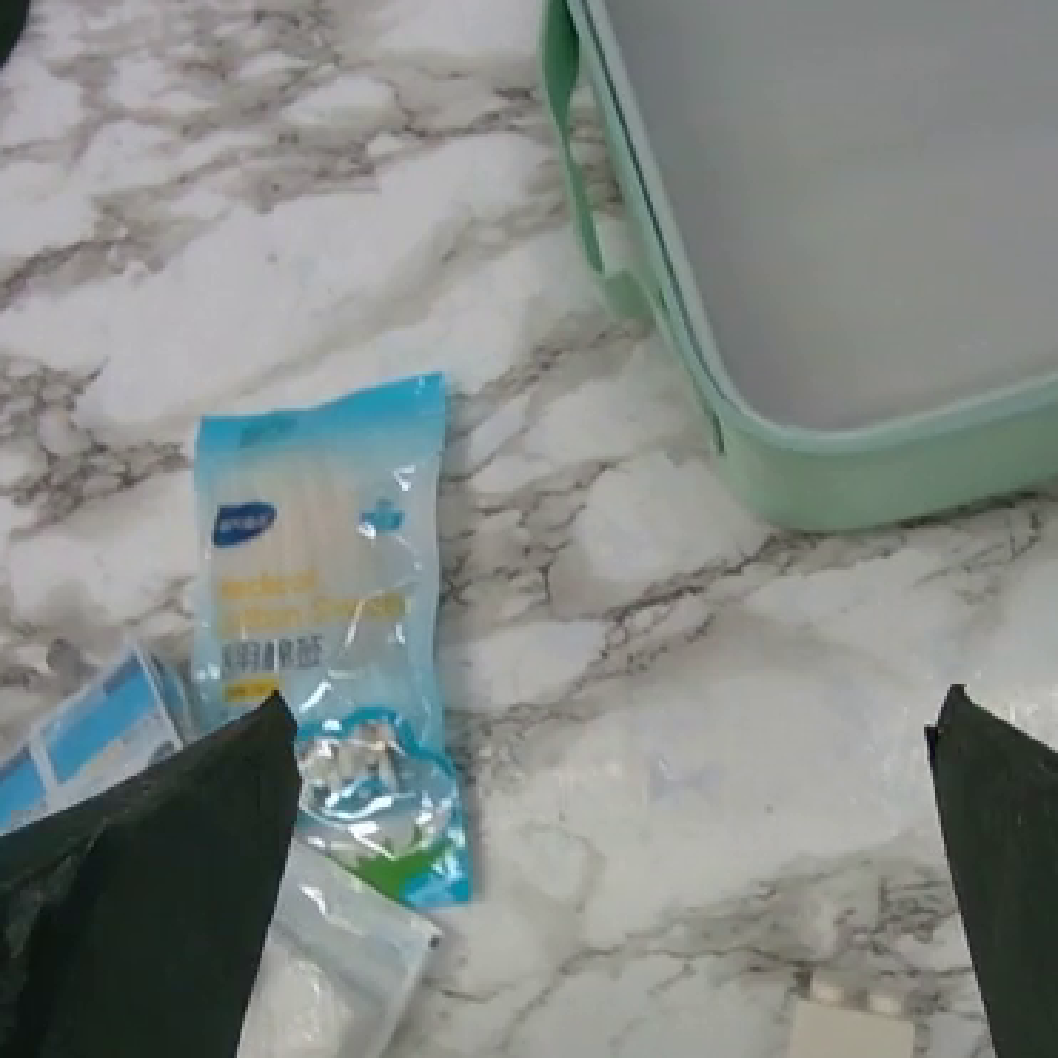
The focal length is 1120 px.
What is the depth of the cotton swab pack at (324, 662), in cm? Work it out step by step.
Physical size: about 15.1 cm
Opposite edges: (311, 410), (335, 857)
Size in pixels = sqrt((335 - 311)^2 + (857 - 410)^2) = 448 px
Distance from the camera = focal length * physical size / size in pixels = 1120 * 15.1 / 448 = 37.8 cm
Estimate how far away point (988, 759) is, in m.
0.129
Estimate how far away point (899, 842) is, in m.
0.332
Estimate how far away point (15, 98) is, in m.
0.447
